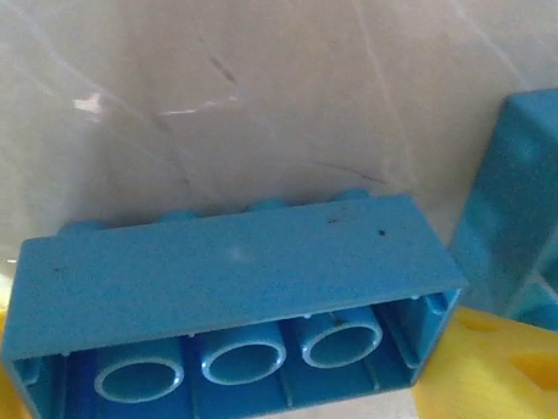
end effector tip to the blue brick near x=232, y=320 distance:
3.5 cm
